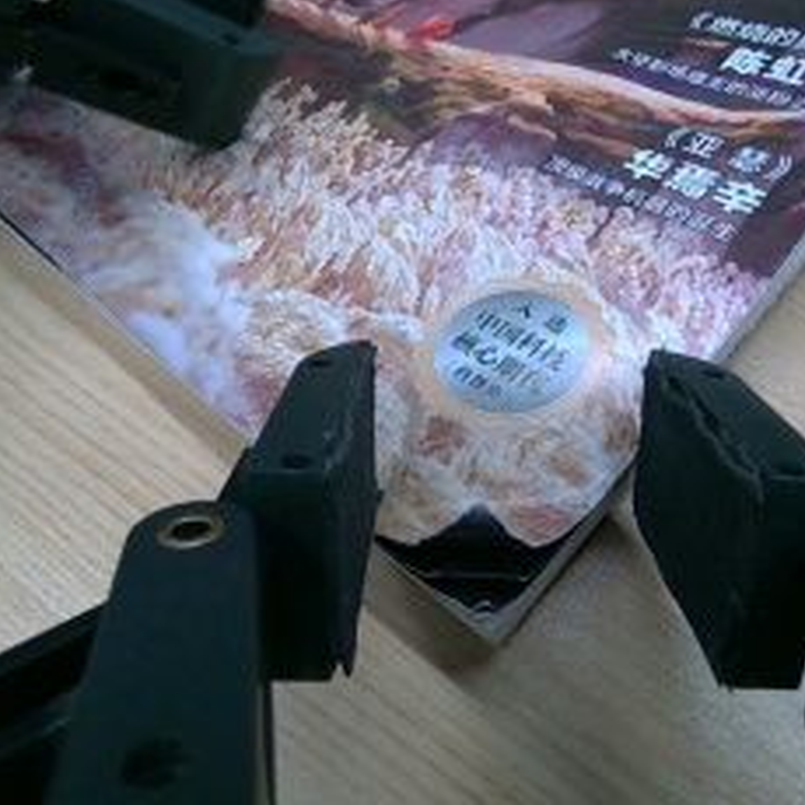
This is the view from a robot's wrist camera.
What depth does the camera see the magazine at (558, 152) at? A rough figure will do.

0.15 m

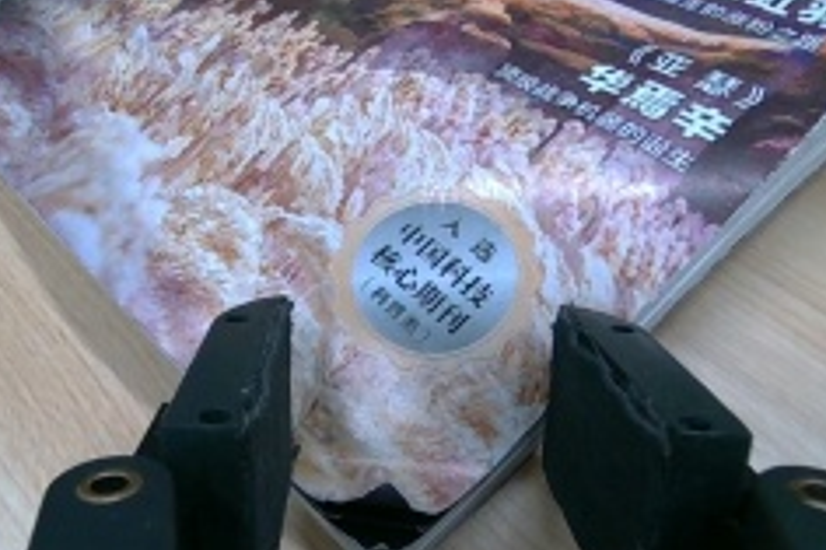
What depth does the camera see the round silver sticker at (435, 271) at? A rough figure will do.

0.10 m

